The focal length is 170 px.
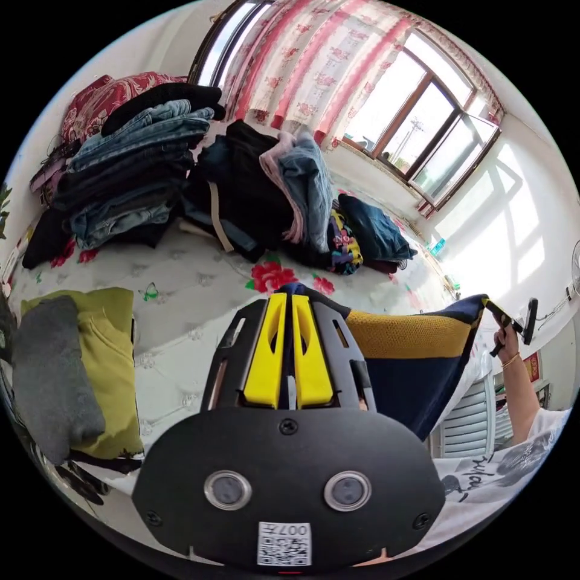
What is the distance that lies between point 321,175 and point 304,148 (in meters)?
0.068

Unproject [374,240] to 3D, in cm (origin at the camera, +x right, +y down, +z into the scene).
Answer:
(31.4, -20.3, 58.0)

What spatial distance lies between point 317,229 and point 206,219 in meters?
0.301

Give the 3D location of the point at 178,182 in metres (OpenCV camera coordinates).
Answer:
(-0.283, -0.278, 0.314)

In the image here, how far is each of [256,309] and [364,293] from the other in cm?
61.1

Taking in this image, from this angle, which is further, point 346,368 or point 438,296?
point 438,296

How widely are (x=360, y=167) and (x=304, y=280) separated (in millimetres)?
1681

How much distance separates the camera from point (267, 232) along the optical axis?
0.450 meters

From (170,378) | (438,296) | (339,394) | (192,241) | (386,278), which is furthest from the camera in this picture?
(438,296)

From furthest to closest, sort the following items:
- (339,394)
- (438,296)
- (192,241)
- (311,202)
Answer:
1. (438,296)
2. (192,241)
3. (311,202)
4. (339,394)

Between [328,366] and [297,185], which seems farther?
[297,185]

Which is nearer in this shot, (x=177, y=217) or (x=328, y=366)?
(x=328, y=366)

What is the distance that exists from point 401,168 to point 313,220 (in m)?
2.306

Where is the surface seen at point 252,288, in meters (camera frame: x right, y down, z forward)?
(-0.106, -0.015, 0.456)

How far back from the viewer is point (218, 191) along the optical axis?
0.342m

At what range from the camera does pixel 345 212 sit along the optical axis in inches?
25.02

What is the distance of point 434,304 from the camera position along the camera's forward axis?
0.928 meters

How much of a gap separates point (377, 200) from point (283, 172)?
1982mm

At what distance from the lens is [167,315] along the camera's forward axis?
0.326 m

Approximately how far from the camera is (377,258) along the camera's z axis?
608 mm

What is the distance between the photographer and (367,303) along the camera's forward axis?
0.607m

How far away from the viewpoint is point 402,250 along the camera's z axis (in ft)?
2.071

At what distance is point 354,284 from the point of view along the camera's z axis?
0.639 meters
